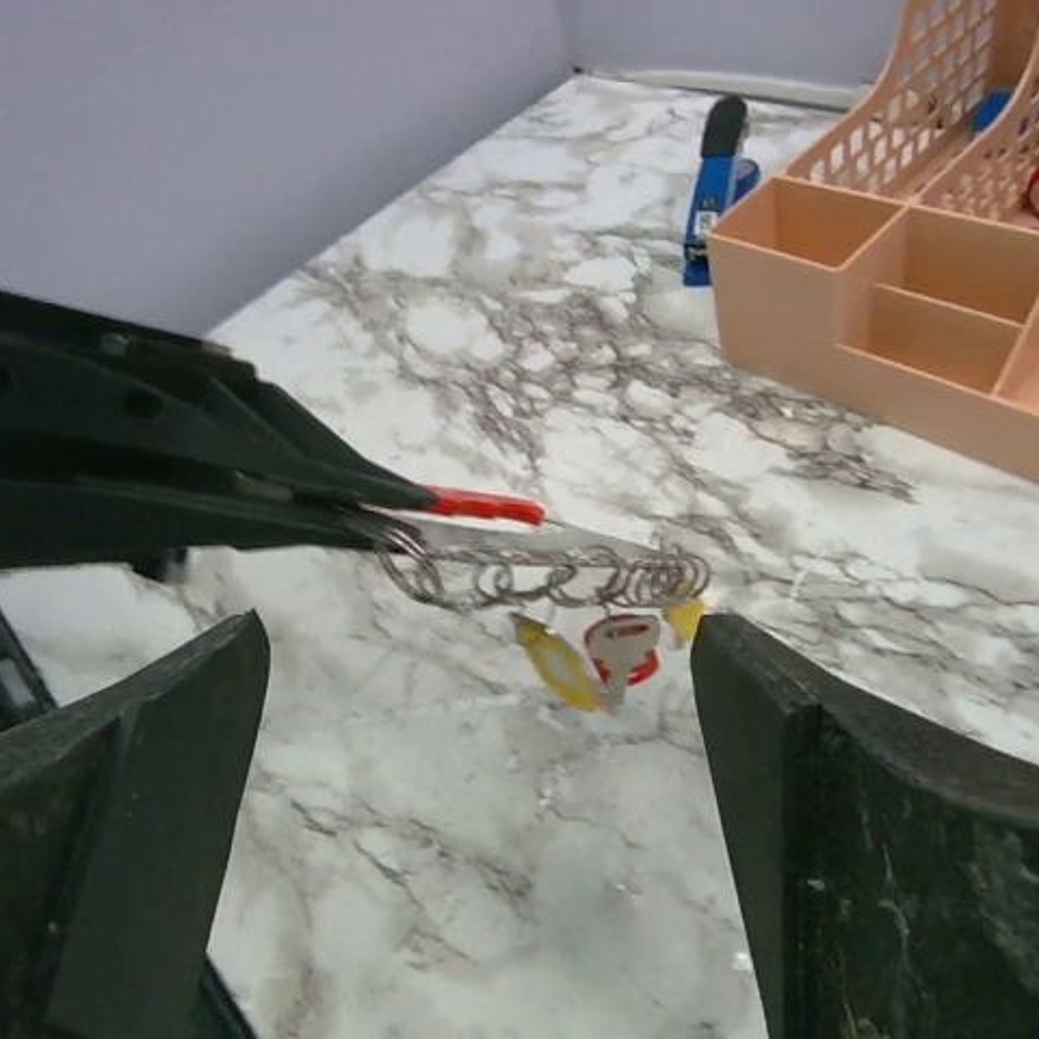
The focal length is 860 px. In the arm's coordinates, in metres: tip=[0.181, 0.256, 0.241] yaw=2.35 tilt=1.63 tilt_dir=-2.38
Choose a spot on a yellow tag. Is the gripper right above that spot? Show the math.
Yellow tag: pixel (559, 665)
Where the gripper would land: (659, 984)
Error right in the picture ≈ -0.005 m
Error up in the picture ≈ 0.057 m
Picture right, in the arm's axes = (cos(yaw), sin(yaw)) = (cos(2.35), sin(2.35)) = (-0.703, 0.711)
Picture up, in the arm's axes = (-sin(yaw), cos(yaw)) = (-0.711, -0.703)
Move = error right × picture right + error up × picture up = -0.005 × (-0.703, 0.711) + 0.057 × (-0.711, -0.703) = (-0.037, -0.044) m
Target = tip + move = (0.181, 0.256) + (-0.037, -0.044) = (0.144, 0.212) m
Distance to move = √((-0.037)² + (-0.044)²) = 0.057 m
Lined up (within 0.02 m)? 0.057 ≥ 0.02, so no
